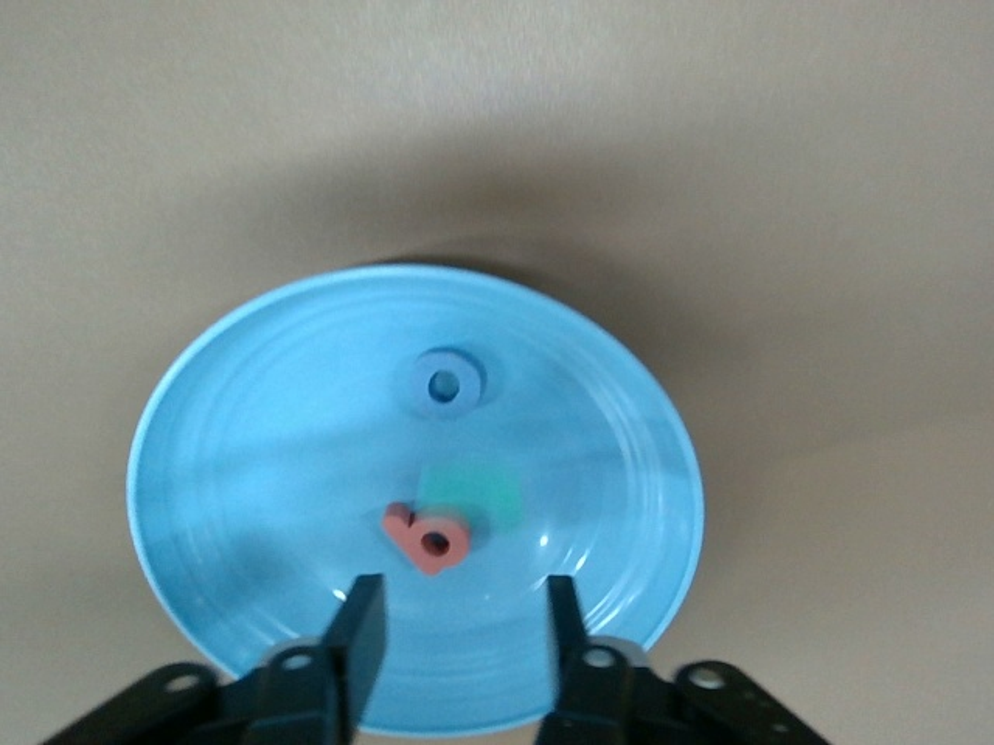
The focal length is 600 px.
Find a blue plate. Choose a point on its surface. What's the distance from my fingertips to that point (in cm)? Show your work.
Where the fingertips would meet: pixel (464, 606), depth ≈ 16.4 cm
Blue plate: pixel (266, 450), depth ≈ 21.5 cm
Ahead = object depth - fingertip depth = 21.5 - 16.4 = 5.1 cm
Right of the fingertips ≈ -7.4 cm
Down from the fingertips ≈ -3.7 cm
Total distance = √(ahead² + right² + down²) = √(5.1² + (-7.4)² + (-3.7)²) = 9.7 cm
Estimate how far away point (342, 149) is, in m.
0.18
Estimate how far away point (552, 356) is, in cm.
19.6
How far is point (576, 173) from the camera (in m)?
0.18
